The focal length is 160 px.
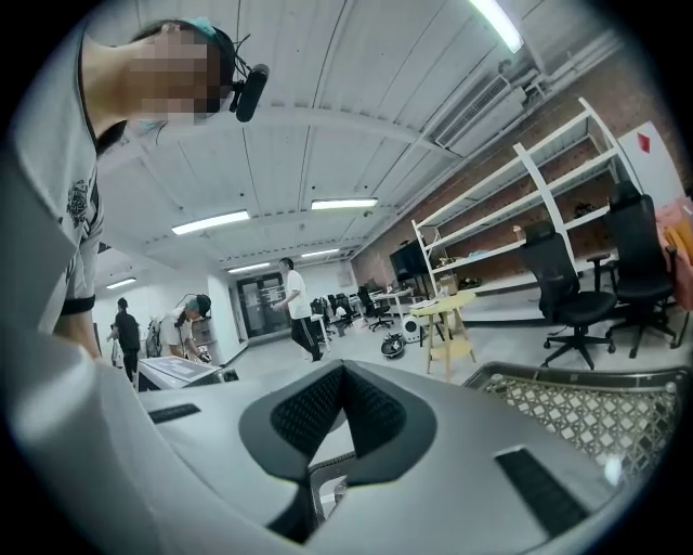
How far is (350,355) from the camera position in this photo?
234.2cm

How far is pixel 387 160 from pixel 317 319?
2719 millimetres

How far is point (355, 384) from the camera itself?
0.292 ft

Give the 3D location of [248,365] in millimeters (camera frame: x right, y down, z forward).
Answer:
(-1981, 1829, 2729)

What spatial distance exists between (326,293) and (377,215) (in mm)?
2400

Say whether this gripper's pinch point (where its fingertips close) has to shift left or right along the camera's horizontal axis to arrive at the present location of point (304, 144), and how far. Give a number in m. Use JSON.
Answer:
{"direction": "left", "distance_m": 0.444}

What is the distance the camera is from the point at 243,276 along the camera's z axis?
14.457 feet

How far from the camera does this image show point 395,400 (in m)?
0.061

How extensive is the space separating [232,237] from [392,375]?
3523 millimetres

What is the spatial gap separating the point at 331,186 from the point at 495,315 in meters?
2.829

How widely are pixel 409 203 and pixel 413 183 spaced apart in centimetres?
43.3

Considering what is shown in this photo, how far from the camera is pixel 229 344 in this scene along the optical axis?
3207mm

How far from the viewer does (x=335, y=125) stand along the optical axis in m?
1.161

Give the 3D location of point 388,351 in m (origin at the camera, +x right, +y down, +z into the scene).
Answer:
(0.516, 0.969, 1.907)

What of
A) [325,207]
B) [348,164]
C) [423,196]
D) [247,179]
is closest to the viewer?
[247,179]

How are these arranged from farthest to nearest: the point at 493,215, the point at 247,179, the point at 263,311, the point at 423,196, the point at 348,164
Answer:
the point at 263,311 → the point at 423,196 → the point at 348,164 → the point at 247,179 → the point at 493,215

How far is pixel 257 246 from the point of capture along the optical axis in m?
3.411

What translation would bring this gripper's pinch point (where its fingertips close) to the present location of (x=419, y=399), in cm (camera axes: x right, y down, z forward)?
(4.0, 0.4, -4.7)

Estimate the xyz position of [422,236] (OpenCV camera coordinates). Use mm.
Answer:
(1190, -597, 2393)

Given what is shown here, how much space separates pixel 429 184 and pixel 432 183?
74mm

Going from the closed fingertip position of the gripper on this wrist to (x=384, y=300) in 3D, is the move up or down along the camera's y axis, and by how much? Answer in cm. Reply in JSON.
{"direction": "down", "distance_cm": 56.0}

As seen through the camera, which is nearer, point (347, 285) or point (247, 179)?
point (247, 179)

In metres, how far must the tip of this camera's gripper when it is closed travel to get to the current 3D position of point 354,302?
4.154

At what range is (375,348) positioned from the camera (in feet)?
7.634

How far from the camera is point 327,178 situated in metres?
2.066

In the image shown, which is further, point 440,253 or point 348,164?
point 440,253

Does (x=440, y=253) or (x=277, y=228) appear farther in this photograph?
(x=277, y=228)
